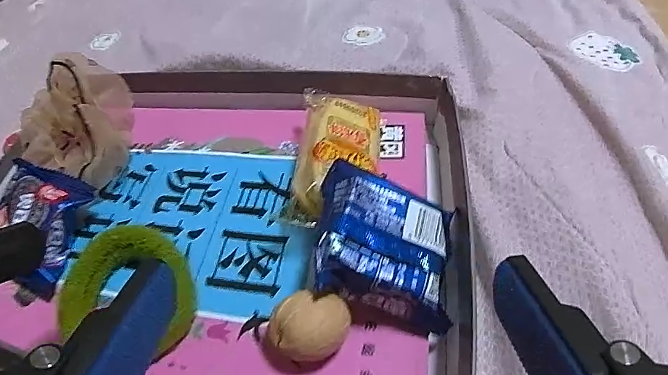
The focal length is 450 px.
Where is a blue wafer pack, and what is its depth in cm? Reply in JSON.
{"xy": [384, 243], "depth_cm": 18.5}
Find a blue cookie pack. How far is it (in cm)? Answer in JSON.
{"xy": [41, 197], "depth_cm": 22.1}
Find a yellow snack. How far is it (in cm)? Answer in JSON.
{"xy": [340, 128], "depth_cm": 24.9}
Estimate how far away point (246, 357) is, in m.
0.181
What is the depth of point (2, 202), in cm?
21.9
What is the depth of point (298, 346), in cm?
16.4
